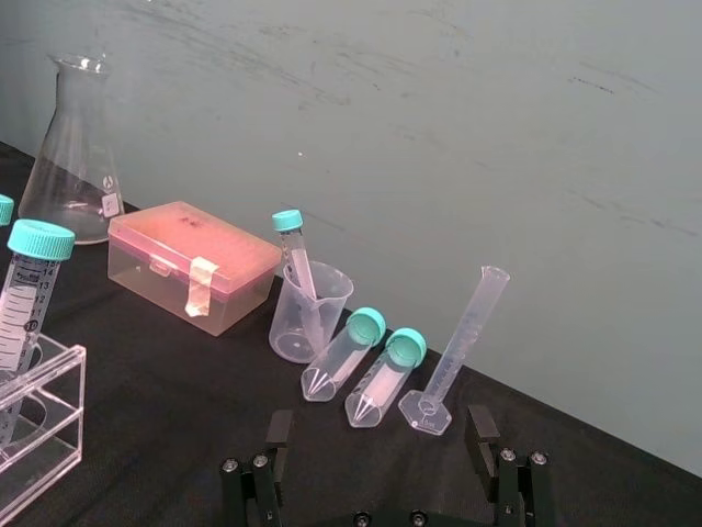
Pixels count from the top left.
Between the spot at pixel [91, 365] and the spot at pixel [168, 329], the object deeper in the scene is the spot at pixel [168, 329].
The spot at pixel [370, 245] sits 65.5cm from the camera.
Relative to the camera, the spot at pixel [228, 326] sits at a depth of 33.8cm.
Measured point to point, the spot at pixel [370, 245] and the spot at pixel [168, 329] are 38.1cm apart.
In camera coordinates, the spot at pixel [135, 74] has a depth of 73.6cm.
Of the spot at pixel [52, 367] and the spot at pixel [380, 99], nearest the camera position is the spot at pixel [52, 367].
